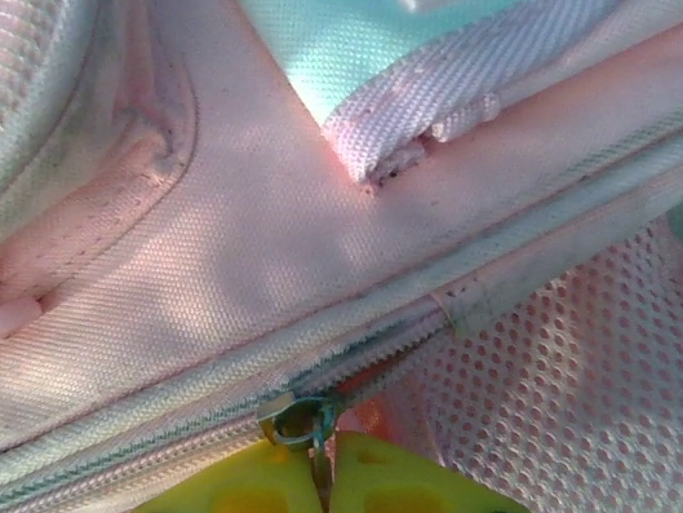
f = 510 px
Input: From where this photo was taken, how far away is the bag at column 164, row 240? Measure in mm.
Output: Depth: 85 mm.
Input: The metal slider at column 298, row 418 is how far from the camera? Measure in mm.
Output: I'd estimate 81 mm.
Input: Between the bag at column 164, row 240 and the spot at column 256, row 323, what's the distance? Measure in mm.
Output: roughly 22 mm
Input: How far back from the lens is the spot at column 384, row 317? Measure in mm.
Output: Looks like 81 mm.
Input: How much distance lies between the metal slider at column 298, row 418 and the spot at column 280, row 110, point to point? Measure in mm.
Output: About 53 mm, straight-line.
